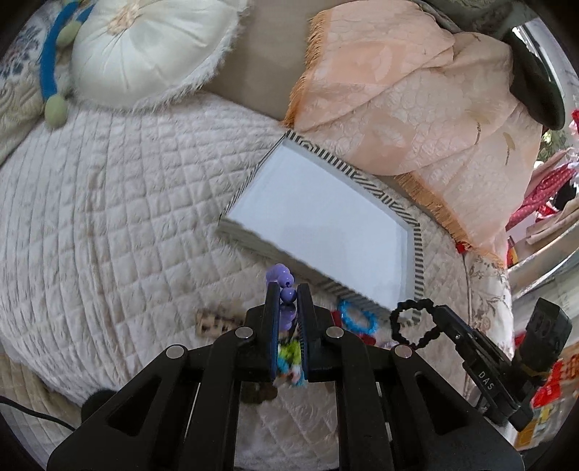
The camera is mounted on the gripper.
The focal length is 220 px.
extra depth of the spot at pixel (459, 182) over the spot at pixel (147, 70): 17.7 cm.
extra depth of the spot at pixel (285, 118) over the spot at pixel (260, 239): 19.0 cm.
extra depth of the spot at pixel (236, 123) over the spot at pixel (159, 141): 9.2 cm.
